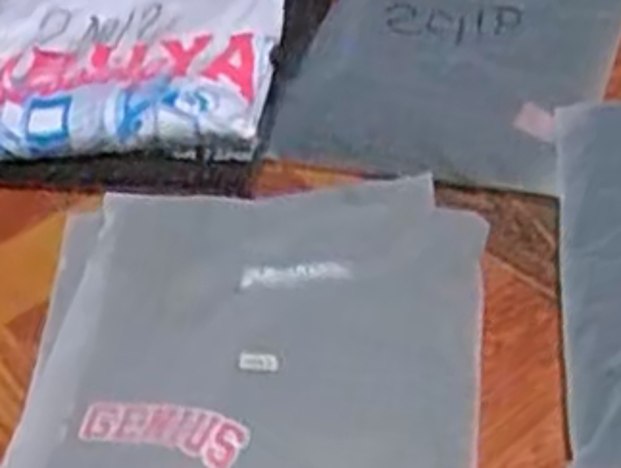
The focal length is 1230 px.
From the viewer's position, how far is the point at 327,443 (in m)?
0.592

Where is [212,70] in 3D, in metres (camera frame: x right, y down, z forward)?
(-0.065, -0.109, 0.827)

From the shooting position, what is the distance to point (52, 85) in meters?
0.855

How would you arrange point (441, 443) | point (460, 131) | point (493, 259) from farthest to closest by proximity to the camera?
1. point (460, 131)
2. point (493, 259)
3. point (441, 443)

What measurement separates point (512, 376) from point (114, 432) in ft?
0.699

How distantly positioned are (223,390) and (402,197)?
0.631 ft

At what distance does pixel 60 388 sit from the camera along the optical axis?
64.5 centimetres

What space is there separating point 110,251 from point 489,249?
0.732 ft

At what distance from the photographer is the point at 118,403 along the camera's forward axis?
62.5 cm

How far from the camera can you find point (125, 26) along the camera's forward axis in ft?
3.105

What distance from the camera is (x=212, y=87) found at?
81.4 centimetres

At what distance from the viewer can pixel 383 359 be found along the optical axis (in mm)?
636

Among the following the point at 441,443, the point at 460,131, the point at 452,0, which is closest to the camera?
the point at 441,443

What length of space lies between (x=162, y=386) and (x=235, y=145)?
0.727ft

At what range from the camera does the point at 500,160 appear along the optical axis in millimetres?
786

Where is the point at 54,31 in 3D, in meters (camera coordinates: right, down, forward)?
(-0.194, -0.154, 0.950)

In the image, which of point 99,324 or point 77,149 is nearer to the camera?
point 99,324

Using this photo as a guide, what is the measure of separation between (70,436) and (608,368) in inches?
10.77

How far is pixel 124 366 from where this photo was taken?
648 millimetres

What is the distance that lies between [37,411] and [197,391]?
8.3cm

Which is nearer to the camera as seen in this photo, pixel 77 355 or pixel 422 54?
pixel 77 355

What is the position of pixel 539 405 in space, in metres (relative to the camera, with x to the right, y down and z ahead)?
(0.120, 0.090, 0.641)

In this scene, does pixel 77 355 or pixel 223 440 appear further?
pixel 77 355
